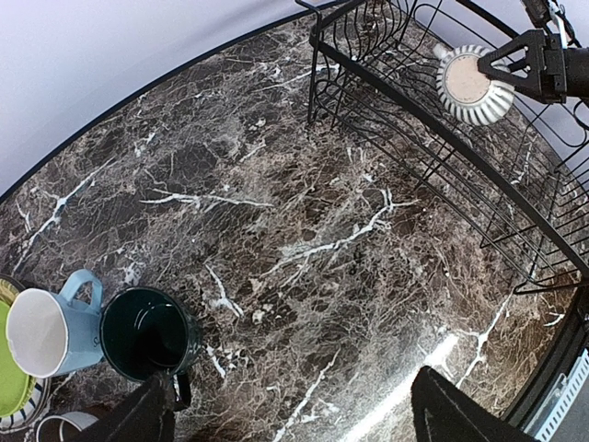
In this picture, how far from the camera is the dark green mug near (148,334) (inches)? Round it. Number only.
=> 12
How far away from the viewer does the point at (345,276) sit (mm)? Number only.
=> 359
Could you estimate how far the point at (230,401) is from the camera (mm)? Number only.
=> 305
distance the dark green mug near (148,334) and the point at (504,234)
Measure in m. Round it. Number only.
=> 0.49
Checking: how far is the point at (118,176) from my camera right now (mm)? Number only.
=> 385
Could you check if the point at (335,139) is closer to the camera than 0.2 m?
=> no
